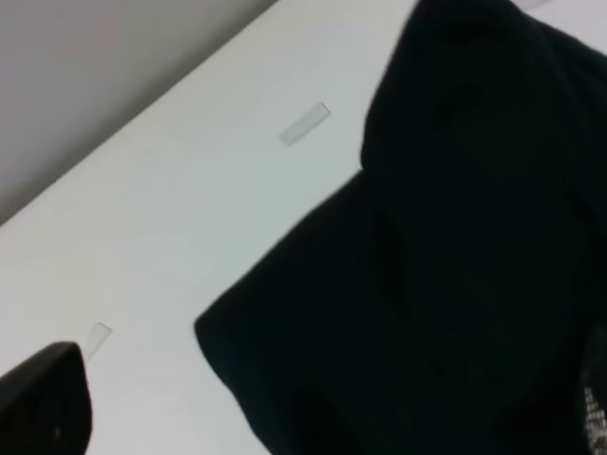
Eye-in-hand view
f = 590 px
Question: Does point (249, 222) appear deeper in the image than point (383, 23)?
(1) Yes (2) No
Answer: 2

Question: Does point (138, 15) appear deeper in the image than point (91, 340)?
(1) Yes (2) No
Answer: 1

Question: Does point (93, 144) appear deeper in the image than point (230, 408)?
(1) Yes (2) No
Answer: 1

